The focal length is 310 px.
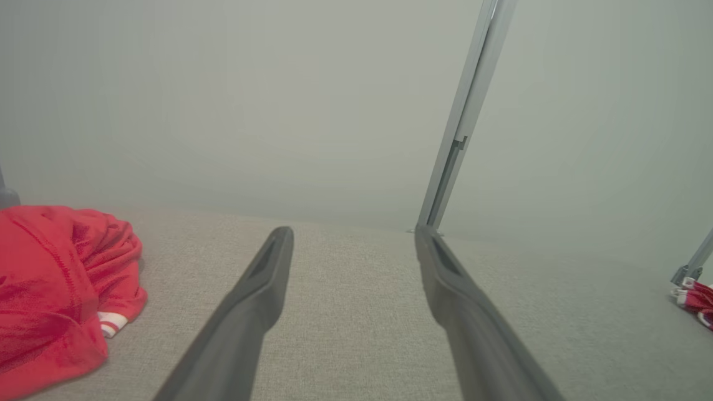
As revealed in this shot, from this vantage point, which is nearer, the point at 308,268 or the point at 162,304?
the point at 162,304

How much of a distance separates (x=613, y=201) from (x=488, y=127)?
0.461 m

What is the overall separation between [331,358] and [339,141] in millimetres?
518

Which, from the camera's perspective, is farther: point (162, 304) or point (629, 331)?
point (629, 331)

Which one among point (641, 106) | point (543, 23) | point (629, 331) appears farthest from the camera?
point (641, 106)

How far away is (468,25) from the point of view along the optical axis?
636 mm

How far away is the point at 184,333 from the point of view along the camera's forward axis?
24.4cm

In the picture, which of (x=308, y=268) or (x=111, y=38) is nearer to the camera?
(x=308, y=268)

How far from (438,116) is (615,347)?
52.8 centimetres

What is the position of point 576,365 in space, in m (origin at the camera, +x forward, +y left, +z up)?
(0.286, -0.206, -0.155)

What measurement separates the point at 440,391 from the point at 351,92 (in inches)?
22.33

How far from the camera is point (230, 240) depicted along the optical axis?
1.261ft

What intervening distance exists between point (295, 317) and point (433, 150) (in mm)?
566

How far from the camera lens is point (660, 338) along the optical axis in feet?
1.147

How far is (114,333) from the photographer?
0.233 m

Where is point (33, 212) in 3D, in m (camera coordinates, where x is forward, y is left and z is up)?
(0.239, 0.259, -0.010)

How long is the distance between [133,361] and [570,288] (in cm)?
49.6

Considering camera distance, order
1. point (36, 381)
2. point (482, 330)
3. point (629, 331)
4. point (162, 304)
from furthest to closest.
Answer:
point (629, 331) → point (162, 304) → point (36, 381) → point (482, 330)

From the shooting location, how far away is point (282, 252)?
9.4 cm

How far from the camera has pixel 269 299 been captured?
0.081 meters

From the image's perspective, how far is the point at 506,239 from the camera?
877 mm

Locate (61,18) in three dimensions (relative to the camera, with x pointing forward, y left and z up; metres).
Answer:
(0.517, 0.528, 0.326)

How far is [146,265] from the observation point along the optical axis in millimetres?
310
